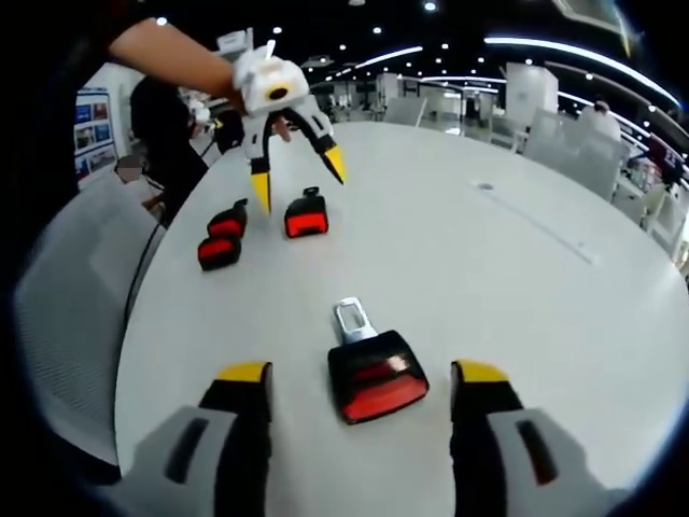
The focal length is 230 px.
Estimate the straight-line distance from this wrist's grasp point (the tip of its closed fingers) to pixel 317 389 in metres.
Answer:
0.032

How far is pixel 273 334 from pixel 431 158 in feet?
1.803

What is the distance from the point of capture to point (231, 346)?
0.152m

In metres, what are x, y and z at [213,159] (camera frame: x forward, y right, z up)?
(1.025, -0.795, 0.591)

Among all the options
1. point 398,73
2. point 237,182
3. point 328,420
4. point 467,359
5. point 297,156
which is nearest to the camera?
point 328,420

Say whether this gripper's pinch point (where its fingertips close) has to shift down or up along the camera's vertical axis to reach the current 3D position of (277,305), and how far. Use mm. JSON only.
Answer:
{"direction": "up", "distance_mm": 26}

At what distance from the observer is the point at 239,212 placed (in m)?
0.286

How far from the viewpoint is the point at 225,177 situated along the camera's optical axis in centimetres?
58.3

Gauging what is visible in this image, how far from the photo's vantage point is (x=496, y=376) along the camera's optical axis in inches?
3.01

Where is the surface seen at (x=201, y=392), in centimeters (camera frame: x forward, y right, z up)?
(11.9, -11.1, -9.5)

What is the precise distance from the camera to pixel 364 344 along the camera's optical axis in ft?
0.406

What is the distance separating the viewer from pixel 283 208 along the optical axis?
0.335 metres

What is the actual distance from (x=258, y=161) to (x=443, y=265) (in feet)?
0.791

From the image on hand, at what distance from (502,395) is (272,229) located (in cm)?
29.3

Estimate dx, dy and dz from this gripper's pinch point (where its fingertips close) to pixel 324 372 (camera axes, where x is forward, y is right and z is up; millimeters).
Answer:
(11, -23, -10)

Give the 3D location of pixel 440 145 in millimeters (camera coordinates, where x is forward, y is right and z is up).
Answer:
(675, 307, 409)

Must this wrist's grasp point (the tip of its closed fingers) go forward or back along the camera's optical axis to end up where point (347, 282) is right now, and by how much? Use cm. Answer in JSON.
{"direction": "forward", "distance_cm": 7.5}

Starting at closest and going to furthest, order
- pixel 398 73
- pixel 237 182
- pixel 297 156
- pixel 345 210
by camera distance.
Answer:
pixel 345 210 < pixel 237 182 < pixel 297 156 < pixel 398 73

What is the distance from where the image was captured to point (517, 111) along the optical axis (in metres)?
2.834

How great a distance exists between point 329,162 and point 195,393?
0.281 metres

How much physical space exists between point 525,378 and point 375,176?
1.337ft

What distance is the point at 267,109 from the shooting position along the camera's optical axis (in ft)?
0.684

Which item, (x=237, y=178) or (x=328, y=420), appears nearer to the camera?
(x=328, y=420)

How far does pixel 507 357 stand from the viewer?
12.7 centimetres

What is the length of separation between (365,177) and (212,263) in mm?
314

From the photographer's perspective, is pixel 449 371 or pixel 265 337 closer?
pixel 449 371
